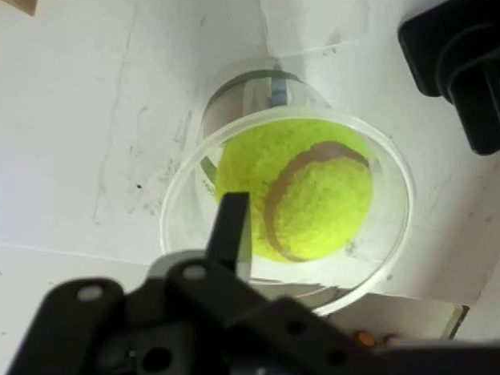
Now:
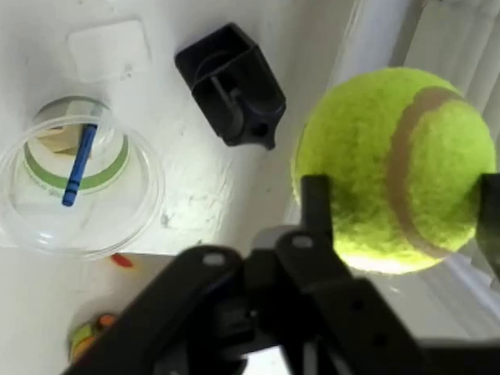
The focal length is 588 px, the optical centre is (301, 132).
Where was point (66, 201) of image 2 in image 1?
hidden
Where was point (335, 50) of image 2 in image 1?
out of view
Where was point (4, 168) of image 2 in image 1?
[158, 166]
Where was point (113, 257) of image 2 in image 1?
hidden
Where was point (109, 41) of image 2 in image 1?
out of view
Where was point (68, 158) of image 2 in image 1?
hidden
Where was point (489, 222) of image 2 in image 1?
on the gripper
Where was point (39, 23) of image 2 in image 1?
out of view
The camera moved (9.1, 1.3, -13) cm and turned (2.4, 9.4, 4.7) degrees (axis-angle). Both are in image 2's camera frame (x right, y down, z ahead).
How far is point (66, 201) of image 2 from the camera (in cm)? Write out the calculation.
In image 1: hidden, so can't triangulate
Depth ~ 42.8 cm
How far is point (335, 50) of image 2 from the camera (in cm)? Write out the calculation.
In image 1: out of view, so can't triangulate
Depth ~ 48.9 cm
